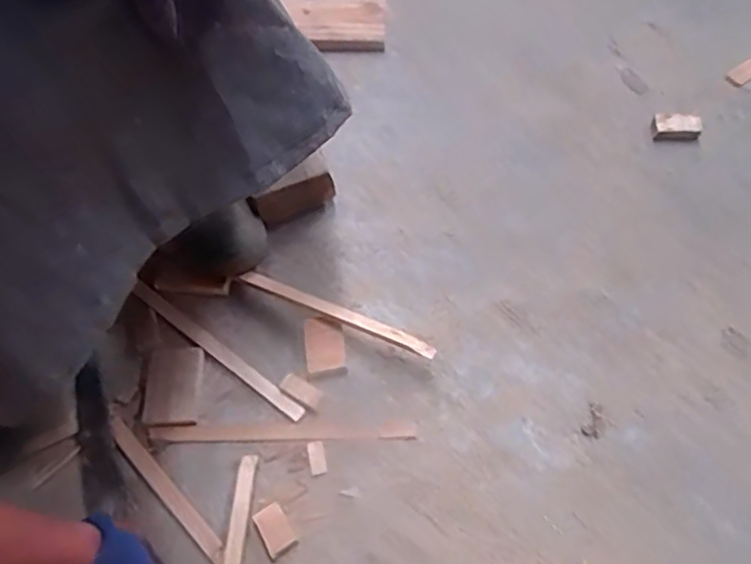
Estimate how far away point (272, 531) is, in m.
0.607
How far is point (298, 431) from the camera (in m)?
0.666
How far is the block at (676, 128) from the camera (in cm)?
85.5
